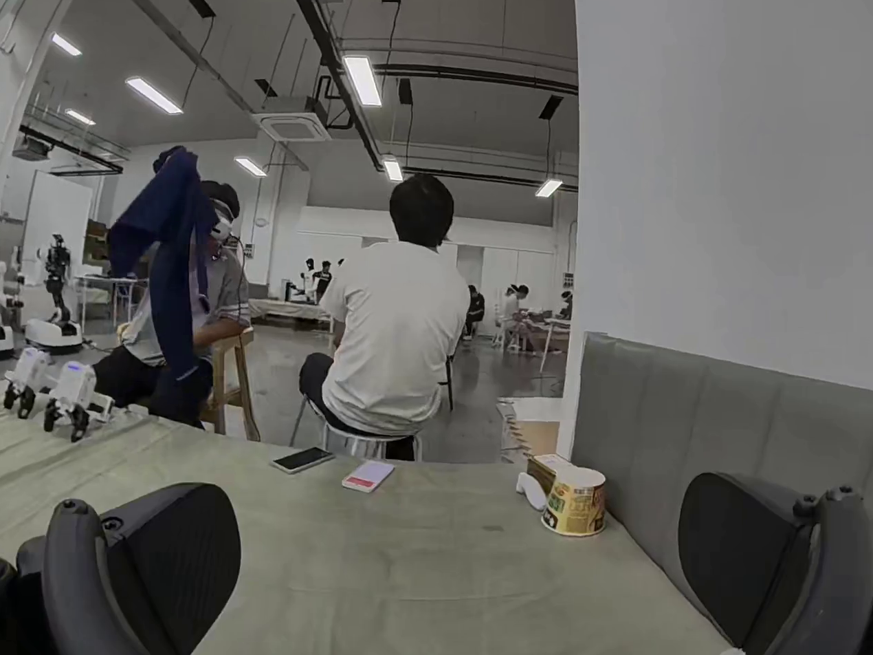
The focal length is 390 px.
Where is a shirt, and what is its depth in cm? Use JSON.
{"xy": [399, 301], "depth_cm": 114.8}
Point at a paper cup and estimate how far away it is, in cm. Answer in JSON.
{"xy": [574, 510], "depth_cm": 65.1}
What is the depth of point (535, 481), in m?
0.816
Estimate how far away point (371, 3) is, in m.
4.950
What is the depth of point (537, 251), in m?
8.734
